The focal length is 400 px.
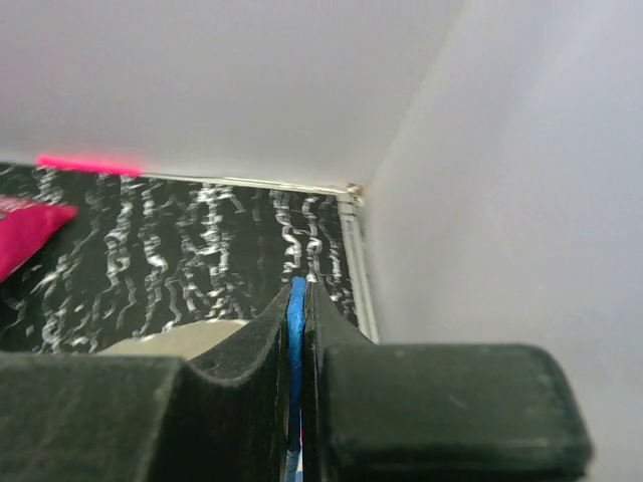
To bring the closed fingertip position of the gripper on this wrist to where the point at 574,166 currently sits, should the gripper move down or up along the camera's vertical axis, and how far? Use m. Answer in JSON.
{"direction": "up", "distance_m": 0.084}

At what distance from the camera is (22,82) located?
1.846 ft

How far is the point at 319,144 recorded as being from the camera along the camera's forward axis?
2.371 feet

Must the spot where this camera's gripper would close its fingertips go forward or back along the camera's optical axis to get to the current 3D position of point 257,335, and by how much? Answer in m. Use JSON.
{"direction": "back", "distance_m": 0.058}

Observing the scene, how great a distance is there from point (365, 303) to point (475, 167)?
0.973ft

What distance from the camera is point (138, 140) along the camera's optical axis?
66.3 cm

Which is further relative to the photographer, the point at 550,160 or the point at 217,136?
the point at 217,136

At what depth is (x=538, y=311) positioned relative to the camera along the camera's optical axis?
35.1 centimetres

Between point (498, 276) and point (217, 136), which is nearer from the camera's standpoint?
point (498, 276)

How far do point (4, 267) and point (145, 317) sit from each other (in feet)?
0.568

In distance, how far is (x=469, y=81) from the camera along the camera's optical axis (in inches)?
19.63

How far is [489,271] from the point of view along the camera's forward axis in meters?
0.420

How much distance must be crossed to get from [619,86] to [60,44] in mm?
644

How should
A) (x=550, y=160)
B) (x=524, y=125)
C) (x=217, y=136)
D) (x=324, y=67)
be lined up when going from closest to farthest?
(x=550, y=160) < (x=524, y=125) < (x=324, y=67) < (x=217, y=136)

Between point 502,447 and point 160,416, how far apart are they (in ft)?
0.090

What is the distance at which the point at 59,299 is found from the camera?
0.533 m

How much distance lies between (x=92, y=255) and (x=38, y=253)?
70mm

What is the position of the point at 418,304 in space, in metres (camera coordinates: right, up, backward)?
(0.135, -0.084, -0.556)

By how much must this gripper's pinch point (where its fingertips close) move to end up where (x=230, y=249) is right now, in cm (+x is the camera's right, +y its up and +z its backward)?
(-14.3, 0.9, -50.3)

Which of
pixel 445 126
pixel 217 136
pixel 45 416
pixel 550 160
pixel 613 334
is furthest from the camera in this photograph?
pixel 217 136

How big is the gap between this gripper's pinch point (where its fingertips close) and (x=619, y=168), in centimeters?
28.3

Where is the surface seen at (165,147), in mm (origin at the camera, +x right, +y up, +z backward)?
(-272, 169, -681)

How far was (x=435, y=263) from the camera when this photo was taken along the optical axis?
52.5 centimetres

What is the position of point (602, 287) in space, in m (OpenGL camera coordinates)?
(0.212, -0.033, -0.296)

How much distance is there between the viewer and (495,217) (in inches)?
16.59

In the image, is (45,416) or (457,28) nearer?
(45,416)

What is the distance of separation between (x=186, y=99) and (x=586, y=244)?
0.571 m
